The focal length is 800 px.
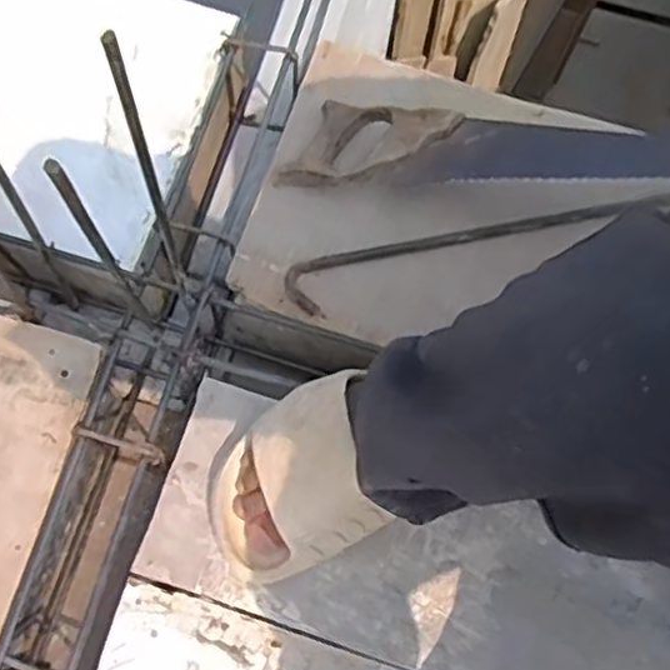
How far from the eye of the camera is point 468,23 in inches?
73.80

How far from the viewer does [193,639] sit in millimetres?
596

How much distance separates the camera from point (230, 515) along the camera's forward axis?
0.618m

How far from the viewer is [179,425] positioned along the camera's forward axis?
74.7cm

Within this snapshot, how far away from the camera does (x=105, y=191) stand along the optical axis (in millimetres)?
744

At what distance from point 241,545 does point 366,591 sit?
10.9 centimetres

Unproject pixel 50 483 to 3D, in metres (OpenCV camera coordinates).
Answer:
(-0.230, 0.120, 0.622)

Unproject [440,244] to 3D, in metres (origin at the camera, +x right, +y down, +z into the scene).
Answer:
(0.093, -0.078, 0.743)

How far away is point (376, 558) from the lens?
0.637 m

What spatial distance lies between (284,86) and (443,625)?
1.829ft

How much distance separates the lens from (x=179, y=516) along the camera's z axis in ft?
2.056

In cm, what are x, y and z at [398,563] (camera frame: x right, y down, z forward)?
(5.1, 18.7, 63.8)

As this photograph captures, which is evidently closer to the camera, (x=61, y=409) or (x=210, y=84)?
(x=61, y=409)

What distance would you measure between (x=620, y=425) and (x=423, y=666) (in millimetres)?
465

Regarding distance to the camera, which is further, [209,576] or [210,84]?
[210,84]

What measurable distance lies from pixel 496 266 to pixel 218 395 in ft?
0.923

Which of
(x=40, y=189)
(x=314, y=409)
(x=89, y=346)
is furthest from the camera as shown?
(x=40, y=189)

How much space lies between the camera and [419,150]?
0.729 meters

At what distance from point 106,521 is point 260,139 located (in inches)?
17.01

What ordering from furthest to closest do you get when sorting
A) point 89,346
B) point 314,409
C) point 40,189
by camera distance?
point 40,189 → point 89,346 → point 314,409

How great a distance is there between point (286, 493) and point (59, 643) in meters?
0.272

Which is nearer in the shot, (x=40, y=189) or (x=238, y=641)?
(x=238, y=641)

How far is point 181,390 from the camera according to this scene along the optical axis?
757mm
